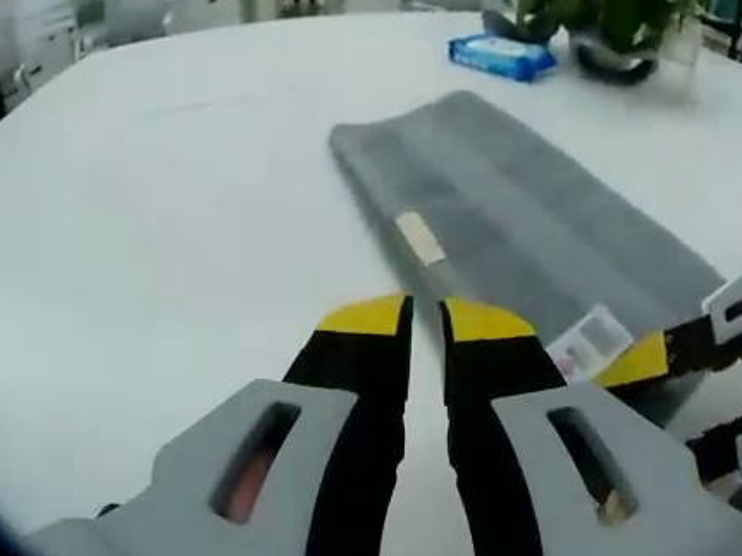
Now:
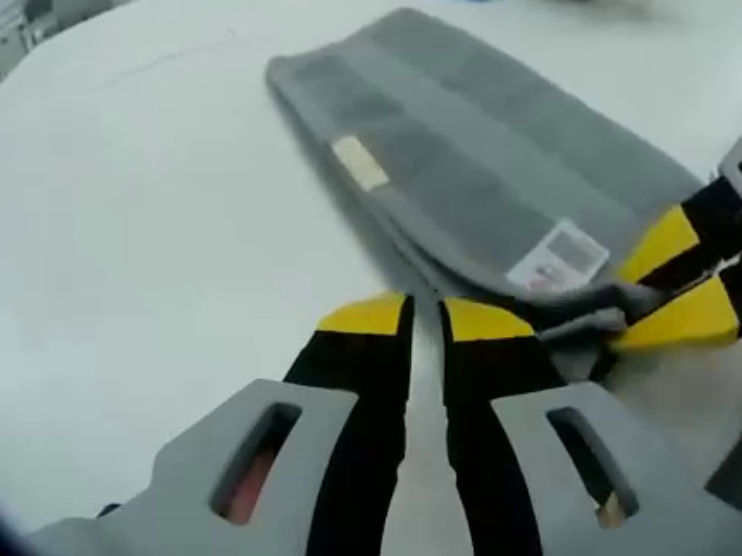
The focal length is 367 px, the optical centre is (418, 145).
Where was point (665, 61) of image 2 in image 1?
[699, 151]
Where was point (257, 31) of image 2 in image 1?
[316, 91]
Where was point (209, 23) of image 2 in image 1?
[267, 73]
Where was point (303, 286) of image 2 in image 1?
hidden
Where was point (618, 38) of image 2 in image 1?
[657, 128]
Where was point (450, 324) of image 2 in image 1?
on the gripper
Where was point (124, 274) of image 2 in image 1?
[178, 309]
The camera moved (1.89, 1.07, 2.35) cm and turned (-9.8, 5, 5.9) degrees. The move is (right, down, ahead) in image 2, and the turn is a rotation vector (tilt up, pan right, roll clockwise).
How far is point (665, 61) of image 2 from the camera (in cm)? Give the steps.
In image 1: (699, 151)
Lens distortion: too large to triangulate
Depth by eye ≈ 37.9 cm
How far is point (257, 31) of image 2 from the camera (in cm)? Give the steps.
In image 1: (316, 91)
Lens distortion: too large to triangulate
Depth by eye ≈ 42.8 cm
